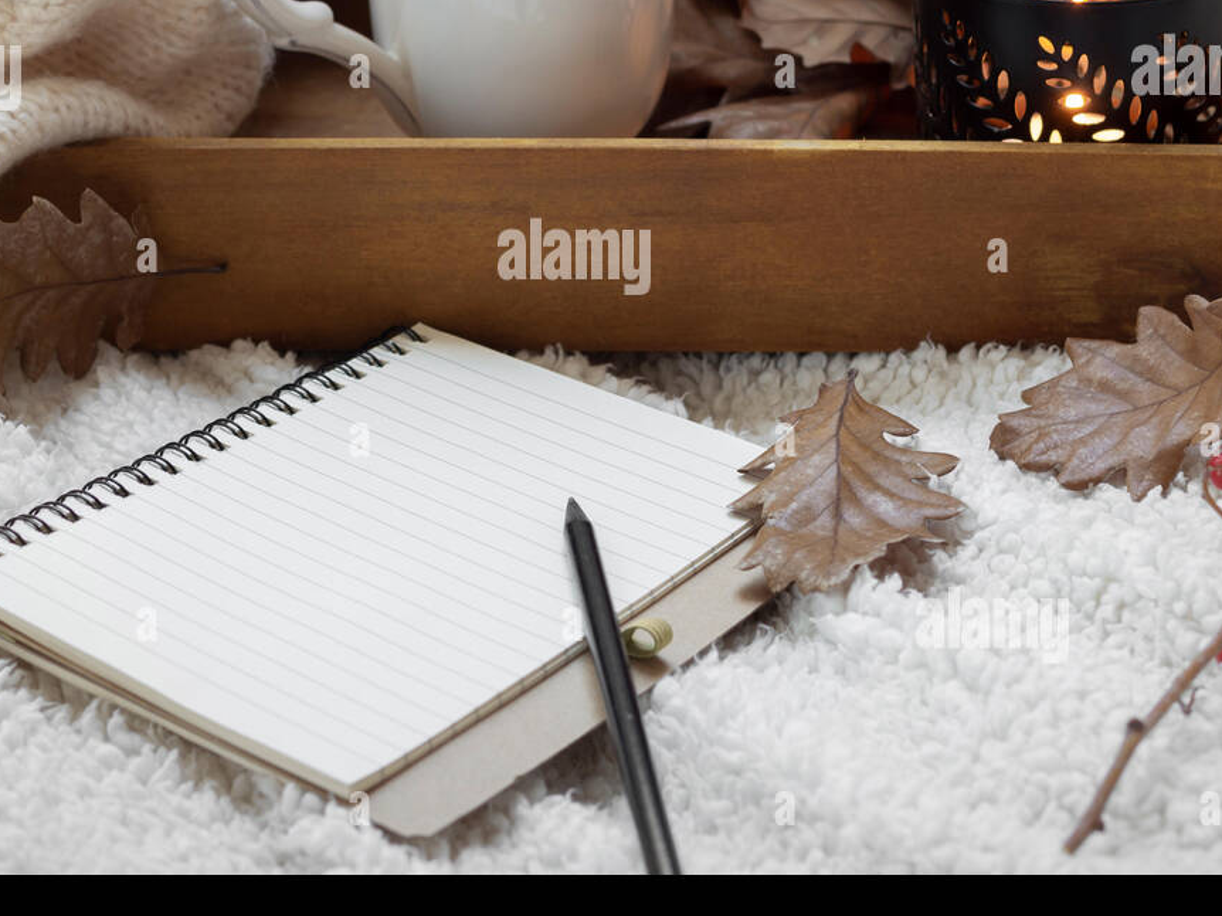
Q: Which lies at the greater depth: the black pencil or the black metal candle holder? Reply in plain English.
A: Ranking the black pencil and the black metal candle holder by depth, the farther comes out as the black metal candle holder.
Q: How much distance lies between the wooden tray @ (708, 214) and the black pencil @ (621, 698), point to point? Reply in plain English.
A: The direct distance between the wooden tray @ (708, 214) and the black pencil @ (621, 698) works out to 16.0 centimeters.
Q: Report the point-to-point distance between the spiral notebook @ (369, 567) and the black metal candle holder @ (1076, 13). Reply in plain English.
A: The real-world distance between the spiral notebook @ (369, 567) and the black metal candle holder @ (1076, 13) is approximately 23.2 centimeters.
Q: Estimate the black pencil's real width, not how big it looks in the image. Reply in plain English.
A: For the black pencil, the width is 0.7 centimeters.
